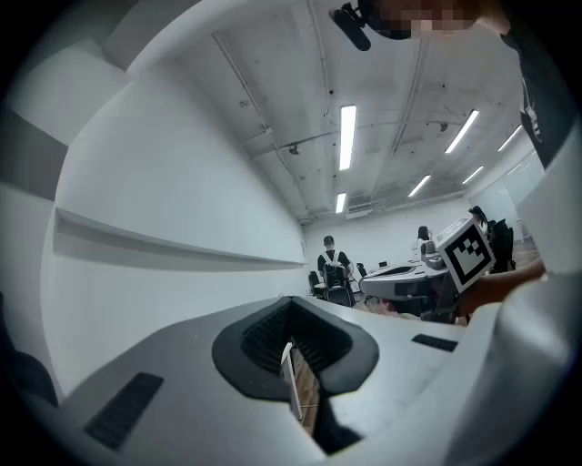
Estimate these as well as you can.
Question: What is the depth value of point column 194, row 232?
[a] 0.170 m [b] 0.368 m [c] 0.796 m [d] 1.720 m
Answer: c

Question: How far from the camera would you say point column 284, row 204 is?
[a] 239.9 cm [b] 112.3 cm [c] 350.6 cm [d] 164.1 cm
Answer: c

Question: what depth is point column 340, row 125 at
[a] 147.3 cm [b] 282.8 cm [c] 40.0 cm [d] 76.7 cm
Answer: a

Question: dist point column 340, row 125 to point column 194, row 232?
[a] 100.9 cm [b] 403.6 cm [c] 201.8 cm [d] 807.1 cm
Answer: c

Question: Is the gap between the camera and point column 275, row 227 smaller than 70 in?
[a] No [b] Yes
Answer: a

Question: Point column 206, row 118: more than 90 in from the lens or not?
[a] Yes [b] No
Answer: b

